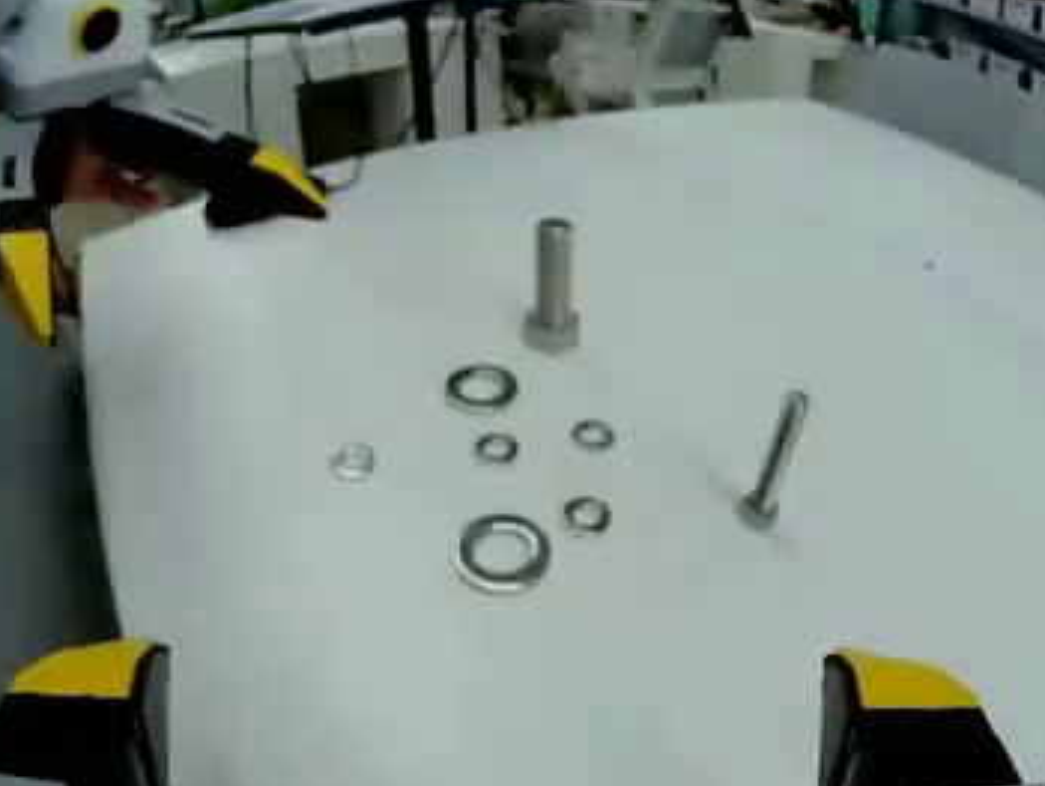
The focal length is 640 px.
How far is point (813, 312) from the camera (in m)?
0.360
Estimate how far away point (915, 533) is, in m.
0.216
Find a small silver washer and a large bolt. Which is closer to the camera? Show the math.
Small silver washer: at (494, 527), depth ≈ 23.9 cm
Large bolt: at (547, 324), depth ≈ 32.8 cm
Depths: 23.9 < 32.8
Closer to the camera: small silver washer
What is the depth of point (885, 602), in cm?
19.3
